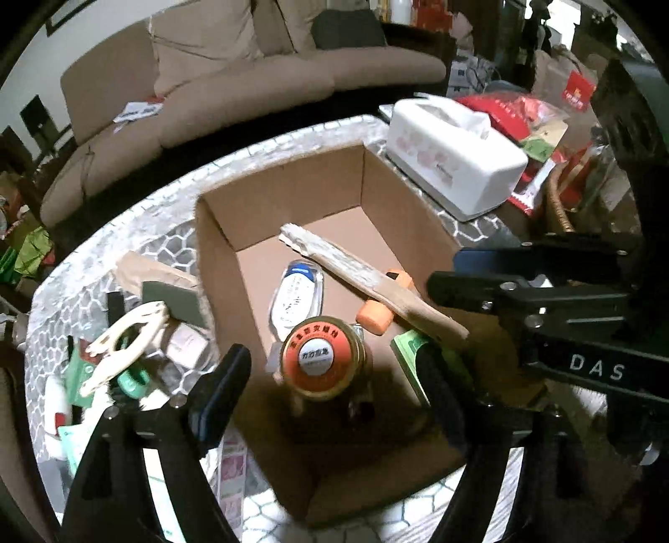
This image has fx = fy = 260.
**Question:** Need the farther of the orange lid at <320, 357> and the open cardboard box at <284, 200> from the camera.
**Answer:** It would be the open cardboard box.

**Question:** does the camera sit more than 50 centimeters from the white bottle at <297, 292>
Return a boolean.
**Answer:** False

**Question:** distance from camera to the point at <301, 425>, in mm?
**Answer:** Approximately 185 millimeters.

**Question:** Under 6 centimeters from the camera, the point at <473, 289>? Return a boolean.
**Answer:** False

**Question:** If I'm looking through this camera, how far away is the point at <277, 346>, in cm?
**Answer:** It's 21.3 centimeters away.

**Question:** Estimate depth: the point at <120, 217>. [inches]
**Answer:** It's about 12.8 inches away.

